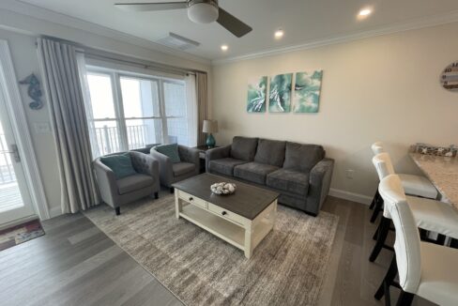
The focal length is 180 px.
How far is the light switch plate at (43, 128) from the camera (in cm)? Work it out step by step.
Edges: (34, 127), (50, 127)
Real size: about 20.2 cm
Apparent size = 50 - 34 = 16 px
Distance = focal length * real size / apparent size = 180 * 20.2 / 16 = 227.2 cm
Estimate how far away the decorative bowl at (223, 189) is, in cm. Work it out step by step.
Edges: (210, 189), (236, 187)
Real size: about 31.2 cm
Apparent size = sqrt((236 - 210)^2 + (189 - 187)^2) = 26 px
Distance = focal length * real size / apparent size = 180 * 31.2 / 26 = 216.0 cm
